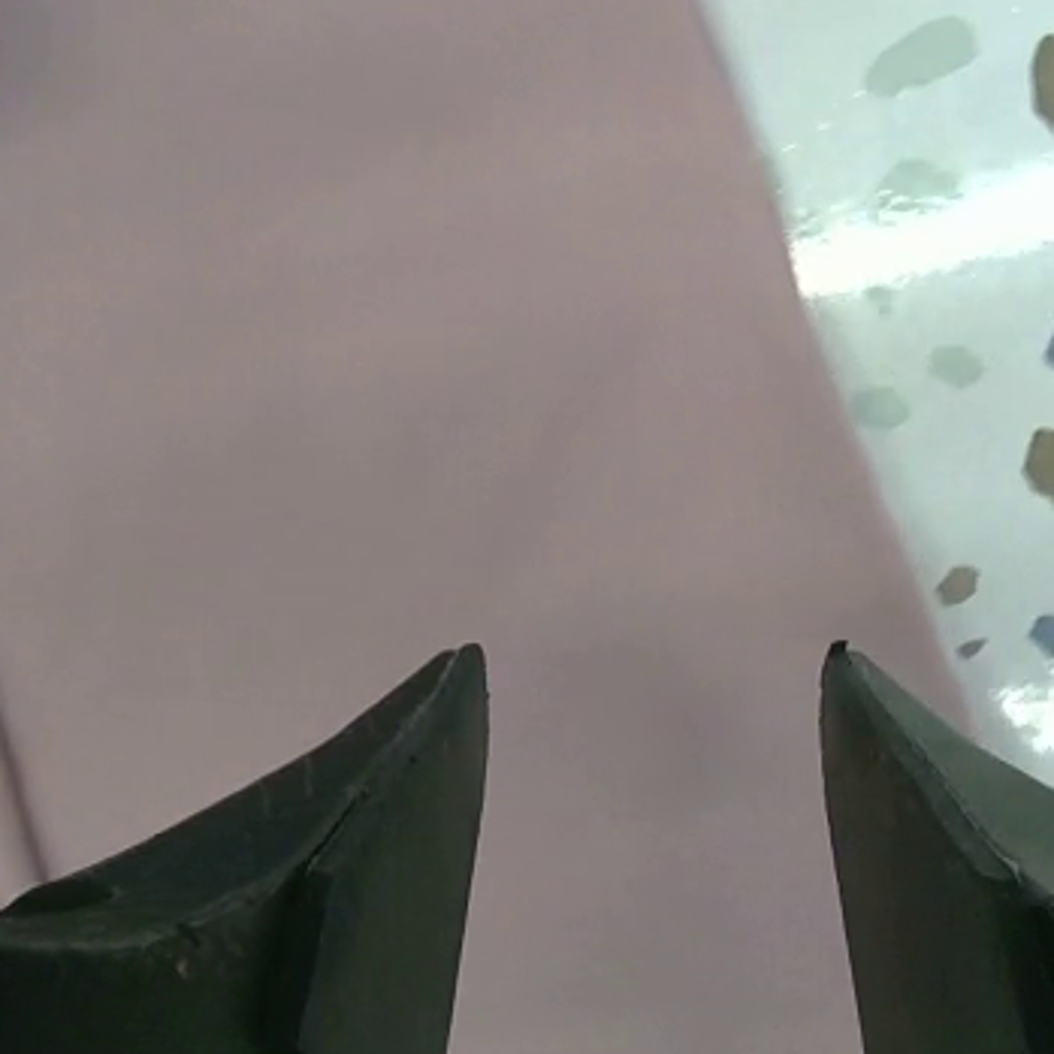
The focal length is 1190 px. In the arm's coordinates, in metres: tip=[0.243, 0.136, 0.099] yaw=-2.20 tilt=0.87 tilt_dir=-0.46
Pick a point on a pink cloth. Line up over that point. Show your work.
Pink cloth: at (351, 321)
Spot straight below the gripper: (743, 619)
Offset right in the picture ≈ -0.081 m
Offset up in the picture ≈ 0.060 m
Picture right, in the arm's axes = (cos(yaw), sin(yaw)) = (cos(-2.20), sin(-2.20)) = (-0.589, -0.808)
Picture up, in the arm's axes = (-sin(yaw), cos(yaw)) = (0.808, -0.589)
Move = offset right × picture right + offset up × picture up = -0.081 × (-0.589, -0.808) + 0.060 × (0.808, -0.589) = (0.096, 0.030) m
New position = tip + move = (0.243, 0.136) + (0.096, 0.030) = (0.339, 0.166) m
Length of the move = √(0.096² + 0.030²) = 0.101 m
Lined up to begin with (within 0.02 m)? 0.101 ≥ 0.02, so no
